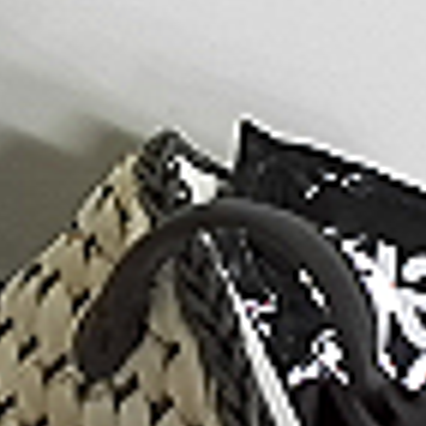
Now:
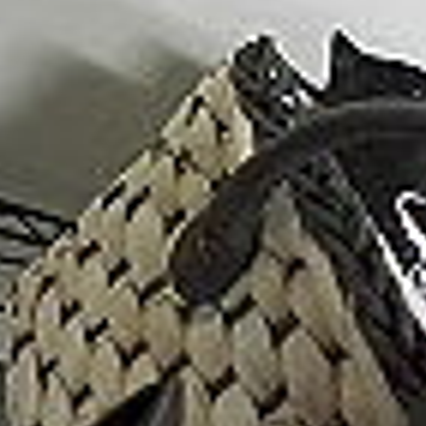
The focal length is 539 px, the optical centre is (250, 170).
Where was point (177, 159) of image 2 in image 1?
[86, 243]
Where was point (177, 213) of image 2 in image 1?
[84, 292]
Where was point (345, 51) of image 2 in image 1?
[252, 136]
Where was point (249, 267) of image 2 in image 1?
[136, 348]
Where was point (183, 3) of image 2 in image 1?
[114, 80]
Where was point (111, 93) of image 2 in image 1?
[48, 160]
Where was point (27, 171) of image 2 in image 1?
out of view
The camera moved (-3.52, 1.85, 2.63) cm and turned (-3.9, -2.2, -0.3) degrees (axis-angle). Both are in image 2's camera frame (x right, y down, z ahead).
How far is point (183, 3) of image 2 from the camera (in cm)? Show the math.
Same point in image 1: (114, 80)
Lens distortion: small
With the camera's turn undone = (114, 80) rotated by (3.9, 2.2, 0.3) degrees = (135, 42)
Disparity in x = 135 − 183 = -48 px
Pixels from centre = 135 − 250 = -115 px
Depth = (focal length × move right − pixels from centre × move ahead) ÷ disparity = (539 × (-3.52) − (-115) × 2.63) ÷ (-48) = (-1897.28 − (-302.45)) ÷ (-48) = -1594.83 ÷ (-48) = 33.2 cm
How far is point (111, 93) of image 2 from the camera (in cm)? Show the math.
Same point in image 1: (48, 160)
Lens distortion: small
With the camera's turn undone = (48, 160) rotated by (3.9, 2.2, 0.3) degrees = (71, 123)
Disparity in x = 71 − 111 = -40 px
Pixels from centre = 71 − 250 = -179 px
Depth = (focal length × move right − pixels from centre × move ahead) ÷ disparity = (539 × (-3.52) − (-179) × 2.63) ÷ (-40) = (-1897.28 − (-470.77)) ÷ (-40) = -1426.51 ÷ (-40) = 35.7 cm
